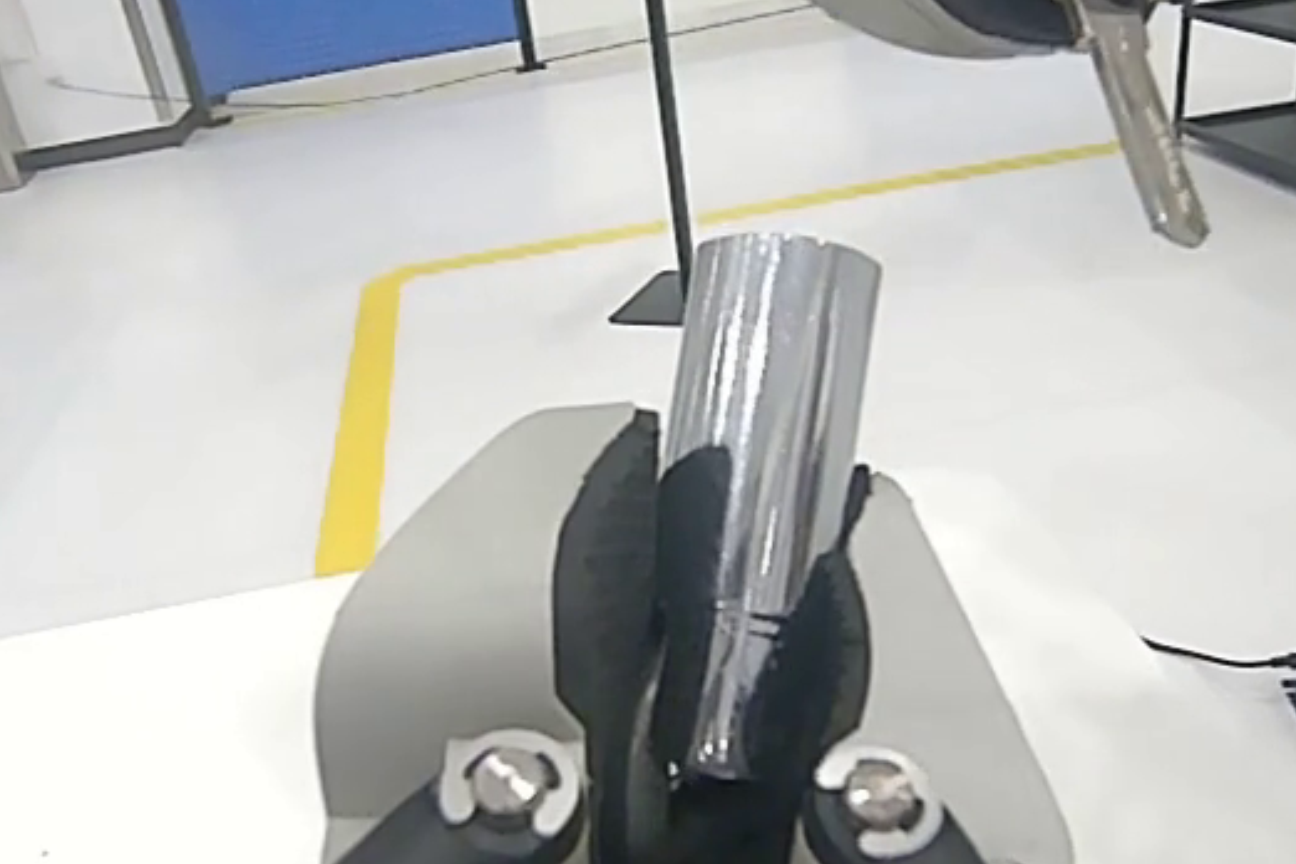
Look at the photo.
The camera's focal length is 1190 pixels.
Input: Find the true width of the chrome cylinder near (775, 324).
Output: 0.7 inches
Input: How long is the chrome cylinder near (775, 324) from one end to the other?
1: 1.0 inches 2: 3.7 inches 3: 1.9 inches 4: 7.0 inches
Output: 3
